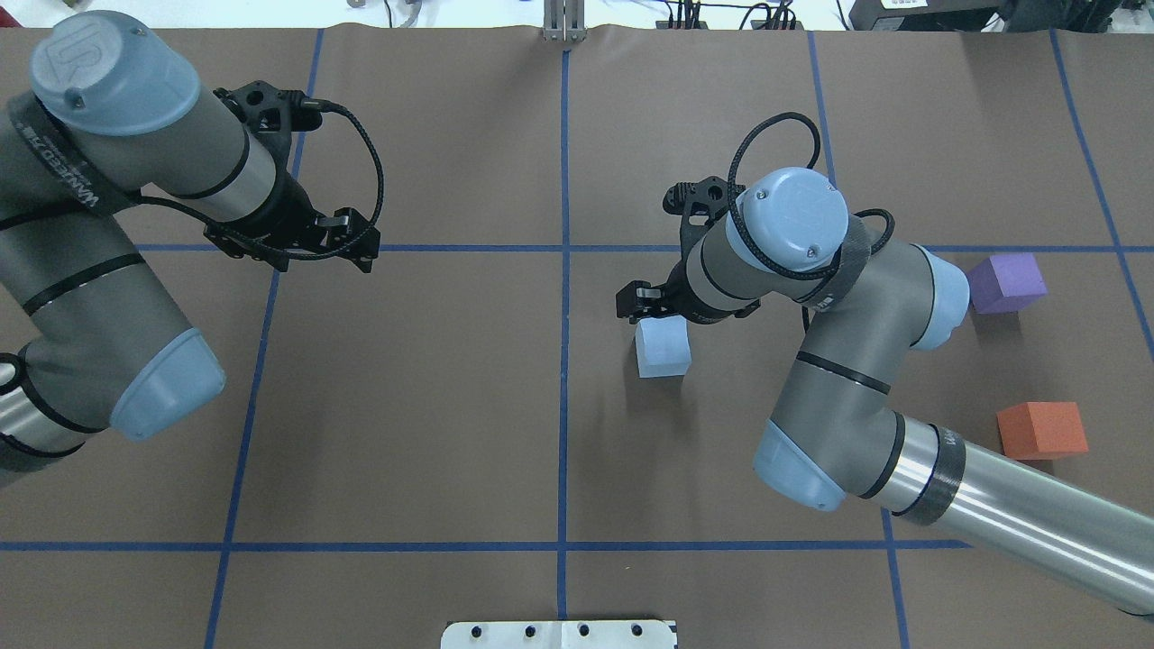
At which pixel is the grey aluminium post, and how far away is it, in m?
(563, 21), 0.991 m
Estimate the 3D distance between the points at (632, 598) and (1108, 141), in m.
0.999
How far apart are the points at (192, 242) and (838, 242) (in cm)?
86.1
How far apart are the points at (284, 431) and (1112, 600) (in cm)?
84.4
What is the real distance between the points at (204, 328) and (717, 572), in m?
0.739
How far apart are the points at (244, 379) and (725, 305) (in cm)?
62.9
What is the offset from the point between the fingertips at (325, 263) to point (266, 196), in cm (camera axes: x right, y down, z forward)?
2.5, -3.6, -17.8
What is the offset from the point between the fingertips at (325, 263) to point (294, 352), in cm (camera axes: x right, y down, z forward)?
-10.7, 10.3, 16.2
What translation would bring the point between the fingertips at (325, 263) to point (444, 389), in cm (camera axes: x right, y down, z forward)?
9.5, 15.0, 14.9
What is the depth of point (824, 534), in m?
0.766
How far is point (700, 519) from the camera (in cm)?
76.9
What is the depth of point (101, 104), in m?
0.362
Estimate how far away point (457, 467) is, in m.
0.790
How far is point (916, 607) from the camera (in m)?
0.737
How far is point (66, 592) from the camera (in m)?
0.732
